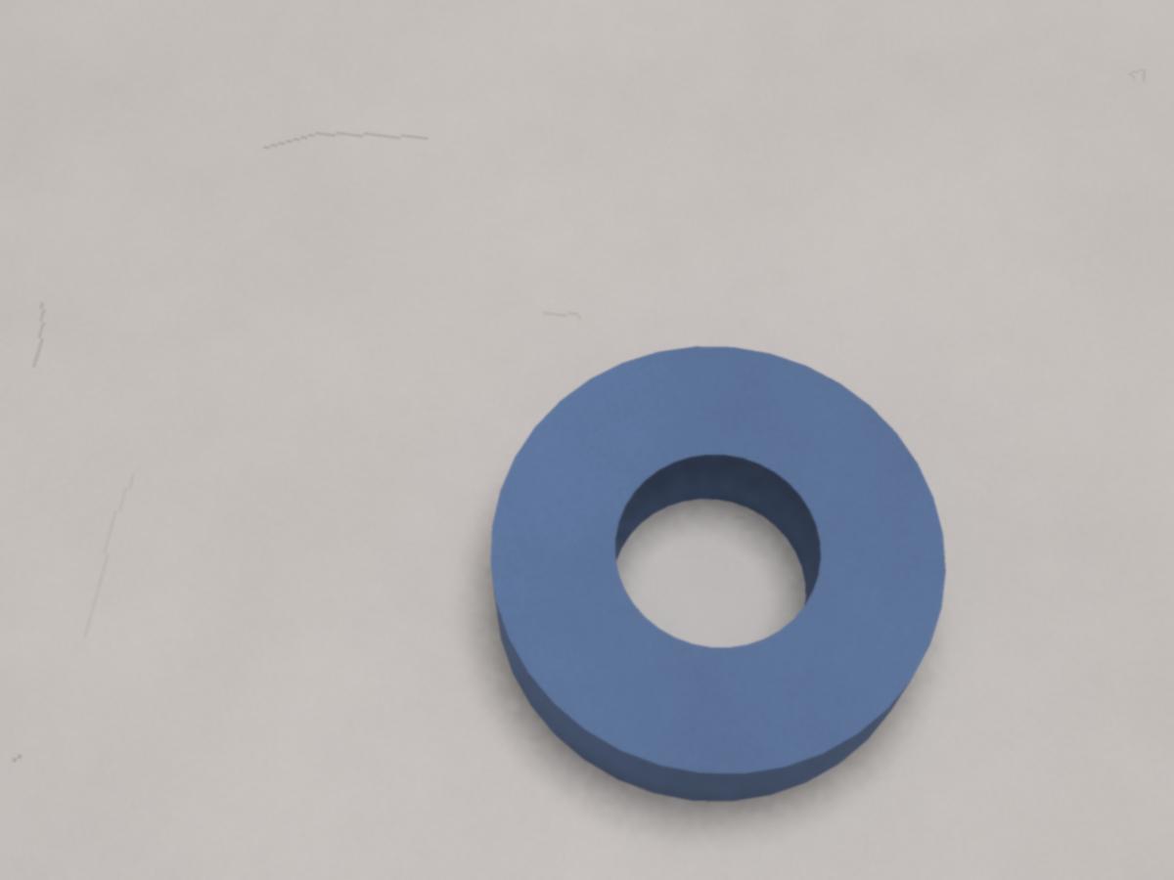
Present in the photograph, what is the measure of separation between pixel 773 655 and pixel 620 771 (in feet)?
0.10

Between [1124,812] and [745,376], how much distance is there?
3.58 inches

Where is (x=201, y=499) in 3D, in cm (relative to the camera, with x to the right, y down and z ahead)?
(-6.5, 1.0, 29.1)

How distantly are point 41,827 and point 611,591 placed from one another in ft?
0.32

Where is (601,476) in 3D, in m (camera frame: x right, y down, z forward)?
(0.002, 0.006, 0.273)

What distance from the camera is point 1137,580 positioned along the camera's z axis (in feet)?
0.94

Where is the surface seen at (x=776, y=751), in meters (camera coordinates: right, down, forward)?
(0.028, 0.046, 0.255)

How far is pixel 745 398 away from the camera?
0.28 meters

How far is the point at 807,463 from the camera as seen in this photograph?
0.27 m

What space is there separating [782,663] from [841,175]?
0.10m

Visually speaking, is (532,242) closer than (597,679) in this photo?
No

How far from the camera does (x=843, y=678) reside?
26.0 centimetres

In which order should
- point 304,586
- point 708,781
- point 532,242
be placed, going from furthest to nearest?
point 532,242
point 304,586
point 708,781

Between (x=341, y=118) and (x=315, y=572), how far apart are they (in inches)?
3.54

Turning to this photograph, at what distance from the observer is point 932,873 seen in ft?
0.88

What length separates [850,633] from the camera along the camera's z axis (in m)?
0.26

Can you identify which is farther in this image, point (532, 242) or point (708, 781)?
point (532, 242)

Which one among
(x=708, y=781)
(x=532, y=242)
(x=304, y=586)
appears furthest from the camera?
(x=532, y=242)

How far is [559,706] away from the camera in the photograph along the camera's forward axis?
258 mm

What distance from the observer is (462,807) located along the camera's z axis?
10.65 inches

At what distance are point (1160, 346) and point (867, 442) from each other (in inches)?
2.59

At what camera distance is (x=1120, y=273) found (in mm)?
311
